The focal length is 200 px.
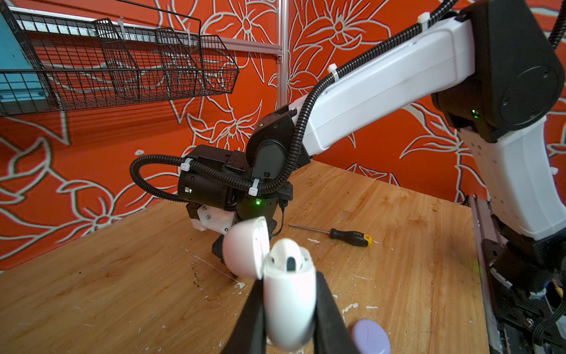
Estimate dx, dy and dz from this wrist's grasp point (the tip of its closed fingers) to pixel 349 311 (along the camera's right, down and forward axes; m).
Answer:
(0.100, 0.162, 0.225)

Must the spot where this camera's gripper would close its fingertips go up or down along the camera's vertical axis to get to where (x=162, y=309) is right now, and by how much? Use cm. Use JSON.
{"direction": "down", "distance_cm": 15.6}

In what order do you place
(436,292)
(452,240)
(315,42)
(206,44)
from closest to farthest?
(436,292) → (452,240) → (206,44) → (315,42)

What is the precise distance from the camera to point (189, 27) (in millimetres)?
532

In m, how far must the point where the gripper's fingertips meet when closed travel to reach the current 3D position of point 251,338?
0.035

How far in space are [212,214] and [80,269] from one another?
0.293 meters

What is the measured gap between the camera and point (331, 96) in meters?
0.205

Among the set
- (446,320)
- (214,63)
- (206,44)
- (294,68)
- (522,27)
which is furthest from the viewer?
(294,68)

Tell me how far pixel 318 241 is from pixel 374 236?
13.3 cm

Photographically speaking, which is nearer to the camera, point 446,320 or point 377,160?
point 446,320

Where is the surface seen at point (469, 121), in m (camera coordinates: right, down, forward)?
(0.233, -0.058, 0.254)

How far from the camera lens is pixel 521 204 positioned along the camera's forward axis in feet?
0.879

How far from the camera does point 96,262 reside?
15.28 inches

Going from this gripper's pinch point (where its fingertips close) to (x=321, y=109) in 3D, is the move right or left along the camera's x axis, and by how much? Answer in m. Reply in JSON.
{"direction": "right", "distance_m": 0.036}

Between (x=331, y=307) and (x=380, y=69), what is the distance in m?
0.202

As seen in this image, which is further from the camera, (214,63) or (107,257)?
(214,63)

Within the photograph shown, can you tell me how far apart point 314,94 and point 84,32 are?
18.72 inches

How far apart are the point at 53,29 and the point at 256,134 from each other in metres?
0.439

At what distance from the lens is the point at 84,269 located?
14.80 inches

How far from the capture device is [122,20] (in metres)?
0.403

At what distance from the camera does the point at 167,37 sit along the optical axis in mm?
481

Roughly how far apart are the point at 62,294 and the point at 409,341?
55.7 centimetres

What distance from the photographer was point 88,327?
29.3 cm

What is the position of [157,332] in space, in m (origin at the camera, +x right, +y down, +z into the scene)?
(-0.191, 0.221, 0.289)

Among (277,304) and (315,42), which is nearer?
(277,304)

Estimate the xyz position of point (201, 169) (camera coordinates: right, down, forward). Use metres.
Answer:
(-0.102, -0.001, 0.234)

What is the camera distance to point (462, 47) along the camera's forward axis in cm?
18.6
